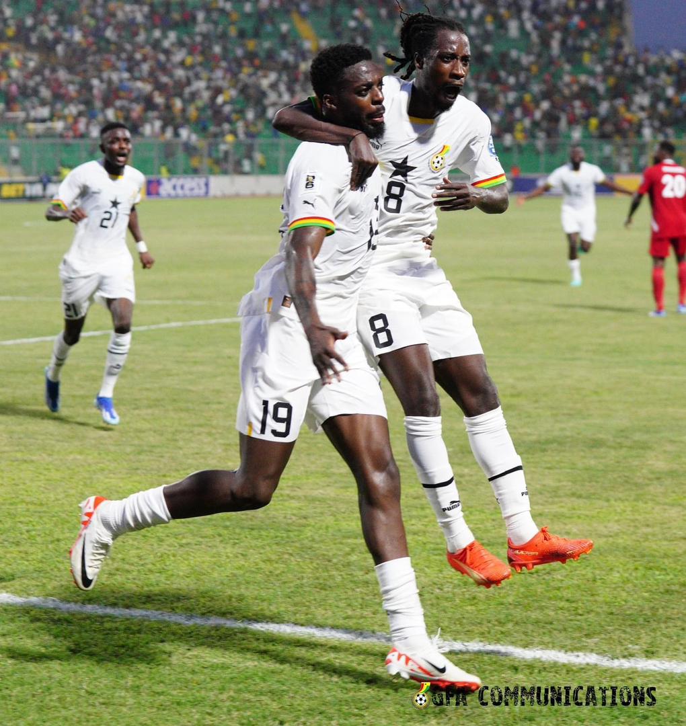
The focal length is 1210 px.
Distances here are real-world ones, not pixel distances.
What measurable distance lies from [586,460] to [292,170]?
465 cm

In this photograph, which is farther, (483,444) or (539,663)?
(483,444)

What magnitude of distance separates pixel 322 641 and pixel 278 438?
0.91m

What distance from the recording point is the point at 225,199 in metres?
48.8

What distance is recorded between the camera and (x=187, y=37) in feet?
189

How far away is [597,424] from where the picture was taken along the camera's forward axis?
31.8 ft

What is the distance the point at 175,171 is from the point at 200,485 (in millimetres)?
44020

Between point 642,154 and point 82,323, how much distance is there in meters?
45.4

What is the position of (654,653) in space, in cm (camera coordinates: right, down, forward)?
(120, 112, 468)

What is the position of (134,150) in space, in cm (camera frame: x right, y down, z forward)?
(-786, -801, 4566)

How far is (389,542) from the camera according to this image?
438cm

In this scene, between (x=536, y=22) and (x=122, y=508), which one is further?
(x=536, y=22)

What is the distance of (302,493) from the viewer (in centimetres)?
743

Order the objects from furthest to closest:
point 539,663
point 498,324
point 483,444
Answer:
point 498,324
point 483,444
point 539,663

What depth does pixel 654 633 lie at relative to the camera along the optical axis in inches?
193

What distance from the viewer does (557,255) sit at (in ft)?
88.9

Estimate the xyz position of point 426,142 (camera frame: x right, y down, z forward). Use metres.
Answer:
(0.38, -1.01, 5.50)

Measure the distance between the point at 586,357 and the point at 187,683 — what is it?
376 inches

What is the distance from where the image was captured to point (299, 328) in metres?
4.51

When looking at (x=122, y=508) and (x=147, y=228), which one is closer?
(x=122, y=508)

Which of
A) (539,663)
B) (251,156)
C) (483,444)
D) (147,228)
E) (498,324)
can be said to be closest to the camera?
(539,663)

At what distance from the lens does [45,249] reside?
2620 centimetres

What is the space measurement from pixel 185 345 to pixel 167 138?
3862 cm
